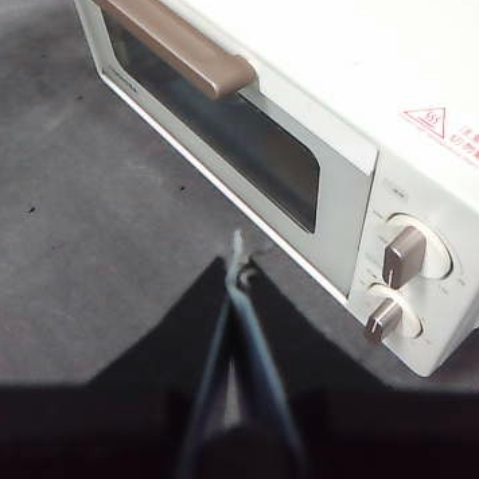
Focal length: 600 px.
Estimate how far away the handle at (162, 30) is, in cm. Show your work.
Physical size ≈ 2.5 cm
Edge pixels: (149, 48), (175, 13)
Size in pixels = sqrt((175 - 149)^2 + (48 - 13)^2) = 44 px
Distance from the camera = focal length * physical size / size in pixels = 600 * 2.5 / 44 = 34.1 cm
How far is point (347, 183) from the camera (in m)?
0.308
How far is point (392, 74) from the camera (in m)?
0.287
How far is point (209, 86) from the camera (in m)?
0.306
